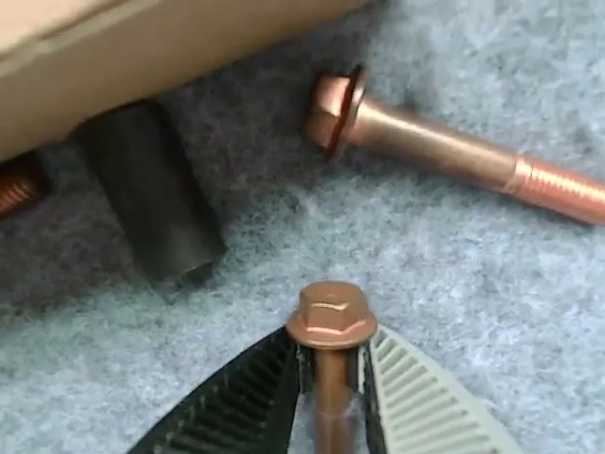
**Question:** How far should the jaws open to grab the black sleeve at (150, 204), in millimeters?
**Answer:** 16 mm

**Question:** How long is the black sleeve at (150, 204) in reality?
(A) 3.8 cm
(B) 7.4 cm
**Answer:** (A) 3.8 cm

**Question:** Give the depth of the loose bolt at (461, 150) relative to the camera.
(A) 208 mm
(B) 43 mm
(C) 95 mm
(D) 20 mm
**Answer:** (C) 95 mm

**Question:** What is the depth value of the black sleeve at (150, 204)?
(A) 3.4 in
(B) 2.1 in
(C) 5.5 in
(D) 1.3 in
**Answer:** (A) 3.4 in

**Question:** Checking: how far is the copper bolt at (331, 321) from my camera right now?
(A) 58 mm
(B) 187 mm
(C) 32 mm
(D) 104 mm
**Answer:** (D) 104 mm

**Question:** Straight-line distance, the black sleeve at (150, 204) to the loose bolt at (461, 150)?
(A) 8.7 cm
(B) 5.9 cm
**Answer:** (B) 5.9 cm

